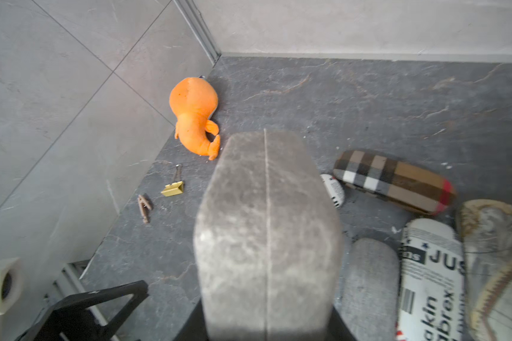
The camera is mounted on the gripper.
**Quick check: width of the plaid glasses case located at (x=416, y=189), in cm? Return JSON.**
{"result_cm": 6.2}

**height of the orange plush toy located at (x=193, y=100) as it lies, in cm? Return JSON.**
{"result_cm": 9.1}

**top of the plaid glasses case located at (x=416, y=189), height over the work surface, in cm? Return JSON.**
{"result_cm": 3.9}

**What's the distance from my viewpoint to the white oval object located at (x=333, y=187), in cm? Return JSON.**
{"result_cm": 32.9}

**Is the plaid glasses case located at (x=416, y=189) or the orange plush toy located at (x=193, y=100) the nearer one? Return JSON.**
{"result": "plaid glasses case"}

